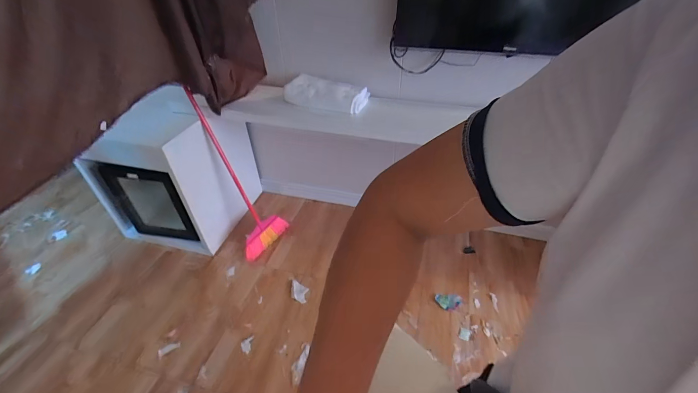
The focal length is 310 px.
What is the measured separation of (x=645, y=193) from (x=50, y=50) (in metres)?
1.412

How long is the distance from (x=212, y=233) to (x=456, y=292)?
4.205 ft

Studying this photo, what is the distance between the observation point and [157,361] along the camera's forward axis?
50.84 inches

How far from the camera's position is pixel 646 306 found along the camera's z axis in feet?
0.531

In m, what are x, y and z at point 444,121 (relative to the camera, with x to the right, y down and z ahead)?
(0.449, -0.351, 1.474)

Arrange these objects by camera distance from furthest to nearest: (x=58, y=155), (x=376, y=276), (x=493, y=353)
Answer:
1. (x=493, y=353)
2. (x=58, y=155)
3. (x=376, y=276)

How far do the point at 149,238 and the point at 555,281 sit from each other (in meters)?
2.015

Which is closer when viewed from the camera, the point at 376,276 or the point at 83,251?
the point at 376,276

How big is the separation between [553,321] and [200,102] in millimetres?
1544

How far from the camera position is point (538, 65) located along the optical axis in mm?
1345

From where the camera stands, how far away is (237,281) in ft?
5.528

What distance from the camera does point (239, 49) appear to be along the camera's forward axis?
4.794ft

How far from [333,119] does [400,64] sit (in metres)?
0.379

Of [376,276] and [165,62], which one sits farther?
[165,62]

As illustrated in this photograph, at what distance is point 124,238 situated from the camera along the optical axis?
1.794 meters

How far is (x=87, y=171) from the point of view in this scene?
60.76 inches

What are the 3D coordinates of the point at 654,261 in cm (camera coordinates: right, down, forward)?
(15.7, 3.3, 16.0)

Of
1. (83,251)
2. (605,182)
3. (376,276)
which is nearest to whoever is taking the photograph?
(605,182)

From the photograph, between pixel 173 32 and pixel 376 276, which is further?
pixel 173 32

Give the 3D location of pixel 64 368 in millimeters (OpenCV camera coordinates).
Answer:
(-1086, 656, 1211)

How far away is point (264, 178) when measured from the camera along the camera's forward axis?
2039 mm

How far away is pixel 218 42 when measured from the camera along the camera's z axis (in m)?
1.358

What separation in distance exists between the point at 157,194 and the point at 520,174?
1.802m
